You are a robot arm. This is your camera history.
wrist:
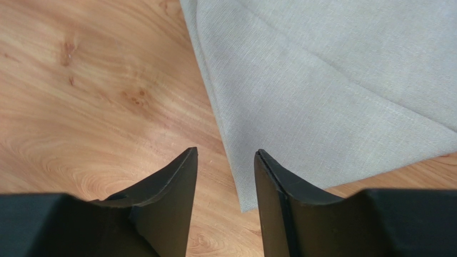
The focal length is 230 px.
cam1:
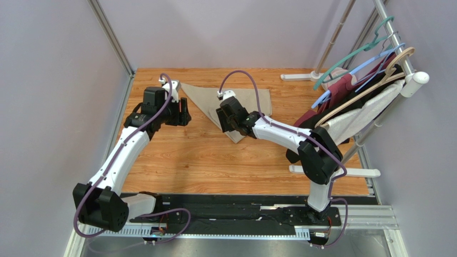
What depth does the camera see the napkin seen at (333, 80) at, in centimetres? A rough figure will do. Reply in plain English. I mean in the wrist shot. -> Around 23 cm.
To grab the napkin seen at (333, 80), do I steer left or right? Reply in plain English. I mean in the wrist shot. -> I'm going with right.
